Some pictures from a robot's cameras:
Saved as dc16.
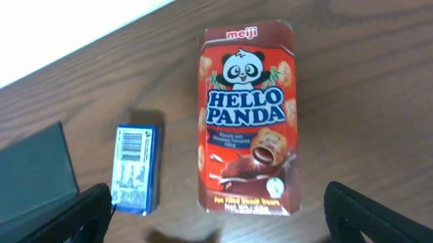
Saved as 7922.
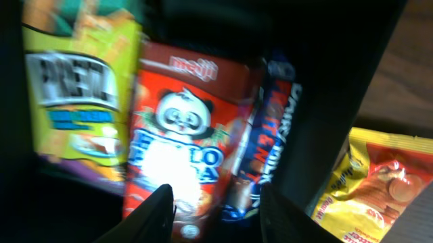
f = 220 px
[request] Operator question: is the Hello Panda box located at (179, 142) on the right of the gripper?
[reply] No
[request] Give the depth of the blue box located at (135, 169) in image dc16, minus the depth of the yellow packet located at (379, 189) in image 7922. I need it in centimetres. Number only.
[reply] 3.9
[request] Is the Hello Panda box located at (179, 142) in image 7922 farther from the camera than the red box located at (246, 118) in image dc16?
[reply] No
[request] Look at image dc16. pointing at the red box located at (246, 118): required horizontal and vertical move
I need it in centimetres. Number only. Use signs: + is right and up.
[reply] (+2.3, +0.6)
